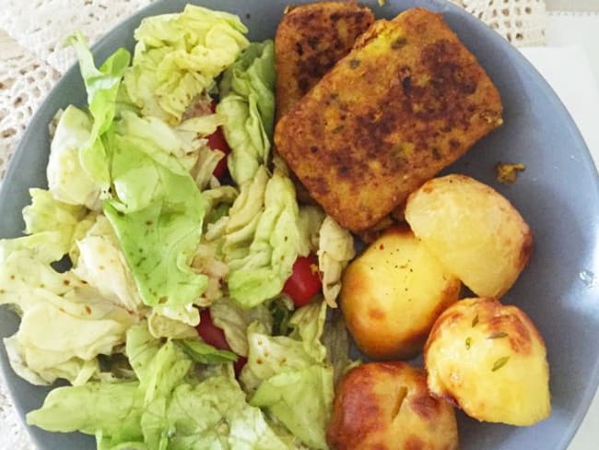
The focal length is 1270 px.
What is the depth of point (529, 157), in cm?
54.4
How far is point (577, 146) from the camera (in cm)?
52.8
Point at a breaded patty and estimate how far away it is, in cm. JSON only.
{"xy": [387, 117], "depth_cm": 53.8}
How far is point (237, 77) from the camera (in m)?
0.552
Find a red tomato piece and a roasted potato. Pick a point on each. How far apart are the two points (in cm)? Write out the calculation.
Red tomato piece: at (218, 146), depth ≈ 55.3 cm
Roasted potato: at (394, 295), depth ≈ 52.5 cm
Offset in the image plane ≈ 9.8 cm
Depth offset = 55.3 - 52.5 = 2.8 cm
Total distance = sqrt(offset in the image plane^2 + depth offset^2) = sqrt(9.8^2 + 2.8^2) = 10.2 cm
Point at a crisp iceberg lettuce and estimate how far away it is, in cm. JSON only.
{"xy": [156, 216], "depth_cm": 51.7}
